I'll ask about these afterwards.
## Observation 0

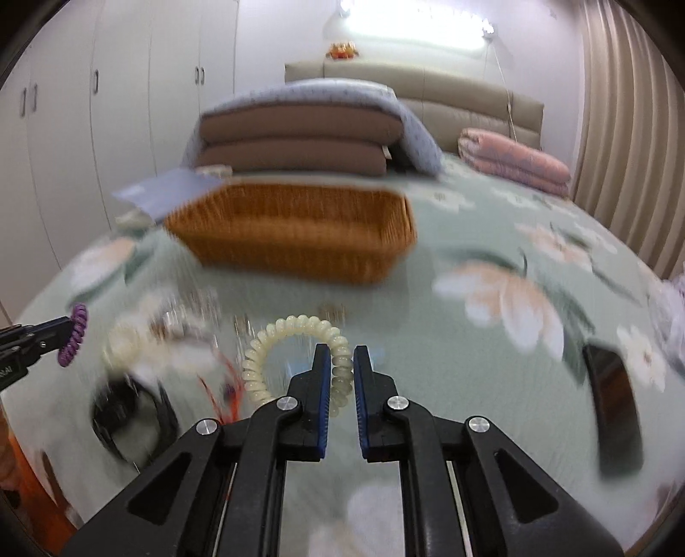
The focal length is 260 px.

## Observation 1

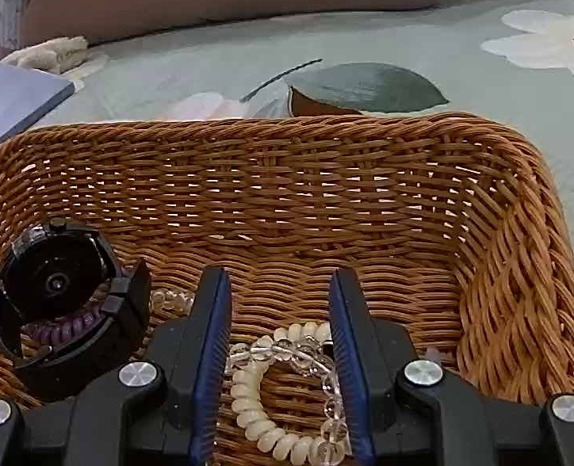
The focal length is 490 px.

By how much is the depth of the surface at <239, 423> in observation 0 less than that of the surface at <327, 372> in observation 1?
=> 8.4 centimeters.
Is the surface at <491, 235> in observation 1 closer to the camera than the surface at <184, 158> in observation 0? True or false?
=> True.
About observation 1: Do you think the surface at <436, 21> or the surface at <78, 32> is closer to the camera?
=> The surface at <436, 21>.
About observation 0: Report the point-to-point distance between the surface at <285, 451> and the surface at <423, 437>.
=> Around 4.0 centimeters.
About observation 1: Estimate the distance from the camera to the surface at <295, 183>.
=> Around 21.7 centimeters.
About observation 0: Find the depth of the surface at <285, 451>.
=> Around 6.5 centimeters.
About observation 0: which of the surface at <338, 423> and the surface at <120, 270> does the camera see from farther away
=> The surface at <120, 270>.
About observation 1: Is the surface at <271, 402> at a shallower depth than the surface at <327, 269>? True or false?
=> True.
